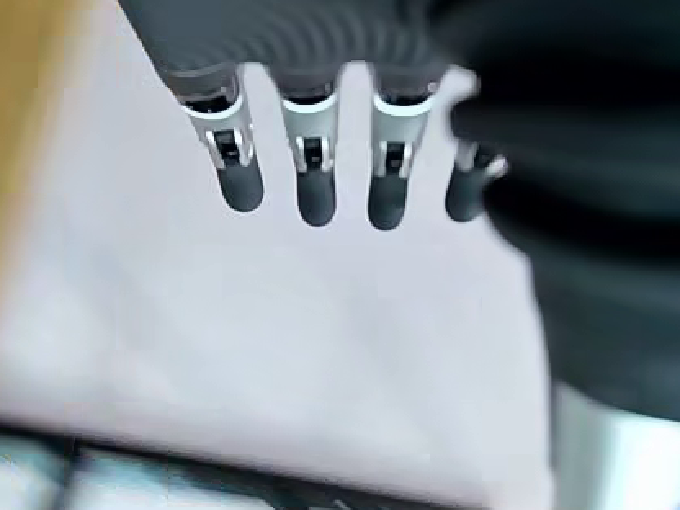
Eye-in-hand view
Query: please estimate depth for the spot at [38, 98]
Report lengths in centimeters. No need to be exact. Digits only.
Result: 24
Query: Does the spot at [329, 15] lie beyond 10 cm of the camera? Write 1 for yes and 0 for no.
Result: 0
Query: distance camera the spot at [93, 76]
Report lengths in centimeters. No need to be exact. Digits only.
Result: 29
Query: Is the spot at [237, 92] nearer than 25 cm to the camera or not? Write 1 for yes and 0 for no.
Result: 1
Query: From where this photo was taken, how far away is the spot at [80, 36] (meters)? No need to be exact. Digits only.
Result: 0.29
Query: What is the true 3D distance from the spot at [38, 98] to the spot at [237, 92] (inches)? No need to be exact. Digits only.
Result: 6
